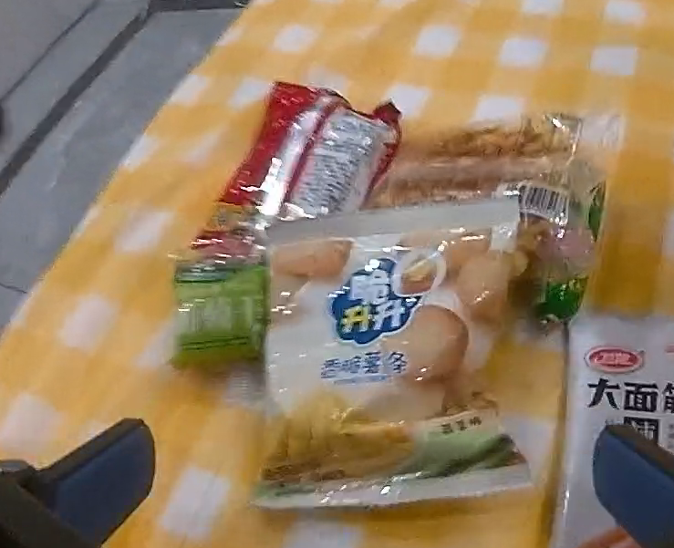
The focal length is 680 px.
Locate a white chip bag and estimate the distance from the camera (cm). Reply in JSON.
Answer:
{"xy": [387, 355], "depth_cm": 24.1}

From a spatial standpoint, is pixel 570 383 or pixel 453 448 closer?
pixel 453 448

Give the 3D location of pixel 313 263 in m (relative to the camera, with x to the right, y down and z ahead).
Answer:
(-0.010, -0.004, 0.279)

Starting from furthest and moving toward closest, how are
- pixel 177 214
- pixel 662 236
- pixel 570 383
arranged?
pixel 177 214 > pixel 662 236 > pixel 570 383

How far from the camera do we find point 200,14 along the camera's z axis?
1.369m

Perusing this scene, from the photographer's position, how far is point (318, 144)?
0.342 meters

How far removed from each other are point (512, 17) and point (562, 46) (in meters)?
0.048

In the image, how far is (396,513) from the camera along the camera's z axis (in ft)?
0.807

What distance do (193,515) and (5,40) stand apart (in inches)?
55.78

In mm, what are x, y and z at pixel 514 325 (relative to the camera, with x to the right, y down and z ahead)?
(75, 22, 281)

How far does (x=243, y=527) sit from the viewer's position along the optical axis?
0.255 meters

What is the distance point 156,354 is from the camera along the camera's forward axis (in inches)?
12.37

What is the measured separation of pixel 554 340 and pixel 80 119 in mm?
1162

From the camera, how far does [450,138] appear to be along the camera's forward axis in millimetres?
320

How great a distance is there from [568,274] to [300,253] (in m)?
0.110

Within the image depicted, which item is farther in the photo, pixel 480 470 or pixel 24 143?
pixel 24 143

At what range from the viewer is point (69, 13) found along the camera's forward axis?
1.495 metres

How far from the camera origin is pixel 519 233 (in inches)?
10.09
